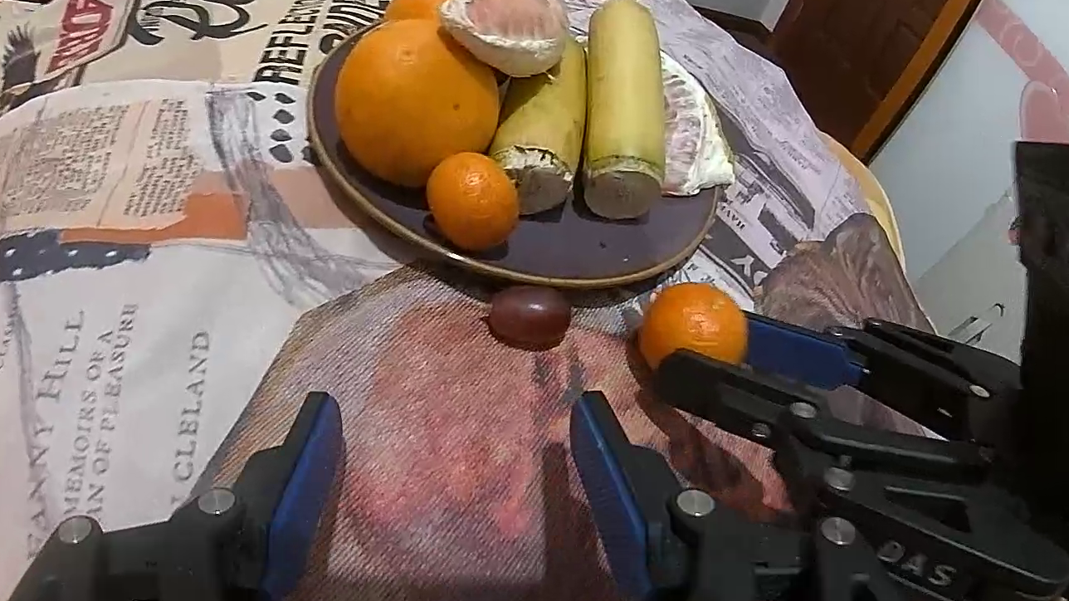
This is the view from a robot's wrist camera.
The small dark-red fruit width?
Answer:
27 millimetres
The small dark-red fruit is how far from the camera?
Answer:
Looks like 162 millimetres.
